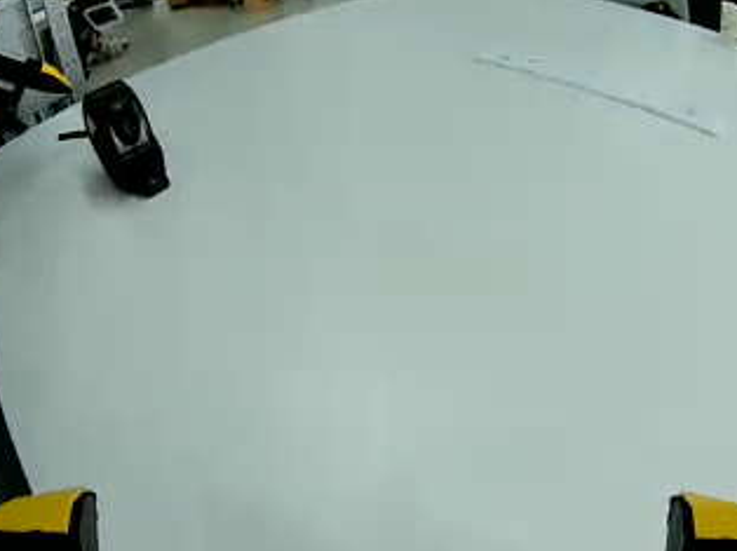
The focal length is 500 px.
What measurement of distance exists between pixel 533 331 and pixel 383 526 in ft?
0.387

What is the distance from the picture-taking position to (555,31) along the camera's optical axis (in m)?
0.575

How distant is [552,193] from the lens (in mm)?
313

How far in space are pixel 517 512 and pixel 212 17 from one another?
173.23 inches

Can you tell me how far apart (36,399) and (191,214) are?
166 millimetres

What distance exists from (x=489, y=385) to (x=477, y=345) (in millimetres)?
23

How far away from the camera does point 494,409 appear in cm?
20.5

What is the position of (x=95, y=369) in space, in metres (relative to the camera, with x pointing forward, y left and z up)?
(0.239, 0.149, -0.052)

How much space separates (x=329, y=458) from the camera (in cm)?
19.7

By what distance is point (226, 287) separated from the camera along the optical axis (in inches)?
10.86

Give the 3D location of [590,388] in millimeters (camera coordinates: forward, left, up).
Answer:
(206, -100, -52)

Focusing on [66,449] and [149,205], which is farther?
[149,205]

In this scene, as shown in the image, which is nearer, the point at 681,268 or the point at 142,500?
the point at 142,500

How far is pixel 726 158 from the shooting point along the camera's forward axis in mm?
332

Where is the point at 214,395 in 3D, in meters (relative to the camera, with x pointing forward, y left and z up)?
(0.224, 0.073, -0.057)

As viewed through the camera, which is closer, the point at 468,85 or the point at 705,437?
the point at 705,437

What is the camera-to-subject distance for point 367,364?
0.230 metres

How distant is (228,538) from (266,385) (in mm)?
76

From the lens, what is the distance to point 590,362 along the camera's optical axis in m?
0.216

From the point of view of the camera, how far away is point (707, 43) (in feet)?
1.851

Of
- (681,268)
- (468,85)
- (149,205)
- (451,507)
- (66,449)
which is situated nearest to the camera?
(451,507)

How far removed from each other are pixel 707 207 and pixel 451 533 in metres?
0.280

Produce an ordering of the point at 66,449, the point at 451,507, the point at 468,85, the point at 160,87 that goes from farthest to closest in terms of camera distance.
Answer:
the point at 160,87 > the point at 468,85 > the point at 66,449 > the point at 451,507
